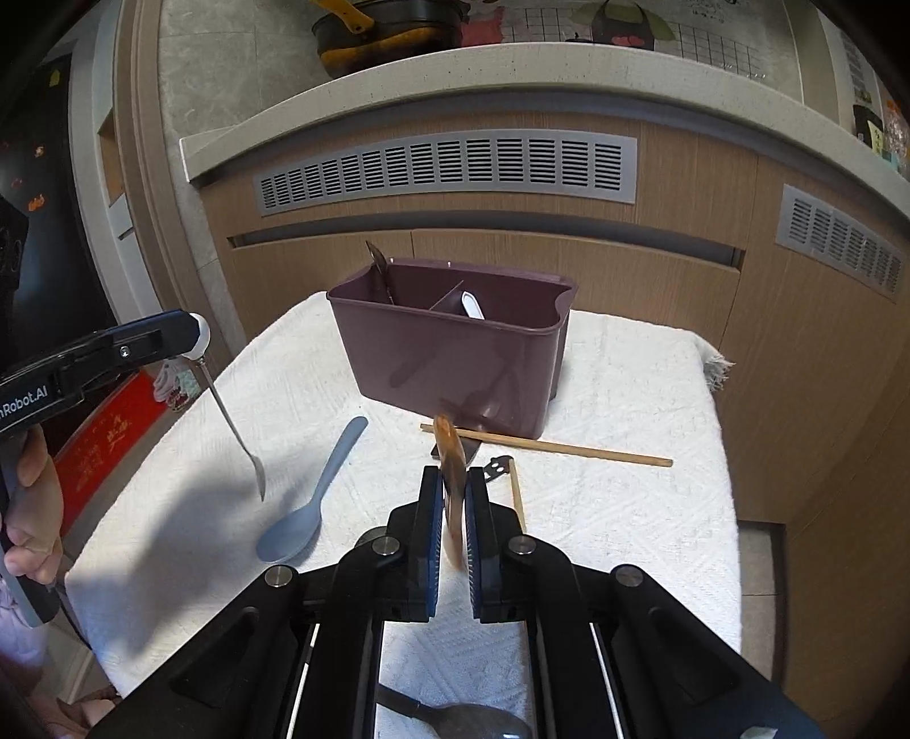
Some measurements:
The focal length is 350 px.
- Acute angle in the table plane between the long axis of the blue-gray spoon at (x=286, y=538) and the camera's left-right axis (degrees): 69
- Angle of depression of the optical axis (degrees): 37
